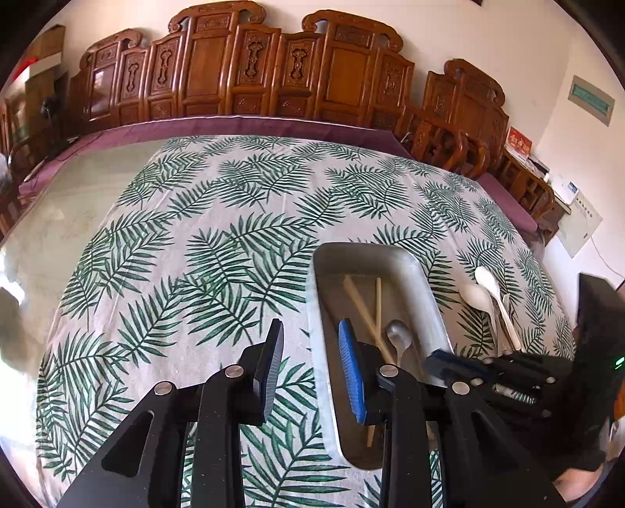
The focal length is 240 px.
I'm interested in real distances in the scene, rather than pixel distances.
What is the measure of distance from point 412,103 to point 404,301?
1.282 meters

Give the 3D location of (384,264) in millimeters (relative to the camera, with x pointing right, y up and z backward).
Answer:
(84, 2, -272)

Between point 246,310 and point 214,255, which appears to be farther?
point 214,255

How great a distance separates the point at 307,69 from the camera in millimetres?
876

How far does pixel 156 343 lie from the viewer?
193 millimetres

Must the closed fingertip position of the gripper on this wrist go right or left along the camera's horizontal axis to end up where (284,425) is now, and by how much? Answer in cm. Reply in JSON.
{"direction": "left", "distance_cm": 2.4}

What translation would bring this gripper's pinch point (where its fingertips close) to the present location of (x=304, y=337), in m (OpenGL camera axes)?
(-0.007, -0.035, -0.101)

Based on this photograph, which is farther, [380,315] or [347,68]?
[347,68]

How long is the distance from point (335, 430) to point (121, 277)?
284 mm

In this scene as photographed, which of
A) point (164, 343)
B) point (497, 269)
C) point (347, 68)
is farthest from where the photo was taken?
point (347, 68)

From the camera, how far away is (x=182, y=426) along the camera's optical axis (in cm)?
6.1

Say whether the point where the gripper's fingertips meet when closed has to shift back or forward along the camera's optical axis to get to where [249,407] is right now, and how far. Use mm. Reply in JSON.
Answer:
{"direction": "back", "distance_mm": 59}

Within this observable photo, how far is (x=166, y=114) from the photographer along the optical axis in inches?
35.48

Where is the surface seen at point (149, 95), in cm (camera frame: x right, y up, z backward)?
(-86.5, 90.4, -80.4)

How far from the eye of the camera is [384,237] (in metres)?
0.352

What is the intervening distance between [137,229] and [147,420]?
31.8 centimetres

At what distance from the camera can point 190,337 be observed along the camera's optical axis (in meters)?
0.207

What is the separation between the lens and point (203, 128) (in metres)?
0.811

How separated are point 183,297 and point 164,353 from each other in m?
0.066

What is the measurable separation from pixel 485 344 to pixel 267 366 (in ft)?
1.027

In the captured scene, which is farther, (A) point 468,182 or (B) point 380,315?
(A) point 468,182

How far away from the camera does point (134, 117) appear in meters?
0.855

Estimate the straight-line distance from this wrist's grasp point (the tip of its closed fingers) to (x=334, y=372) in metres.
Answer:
0.106

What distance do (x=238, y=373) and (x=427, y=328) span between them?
20.6cm

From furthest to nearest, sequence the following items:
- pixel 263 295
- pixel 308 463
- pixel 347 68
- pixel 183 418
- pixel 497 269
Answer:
pixel 347 68
pixel 497 269
pixel 263 295
pixel 308 463
pixel 183 418

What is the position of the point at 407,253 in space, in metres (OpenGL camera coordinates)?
(0.107, 0.014, -0.255)

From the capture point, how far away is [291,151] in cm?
49.0
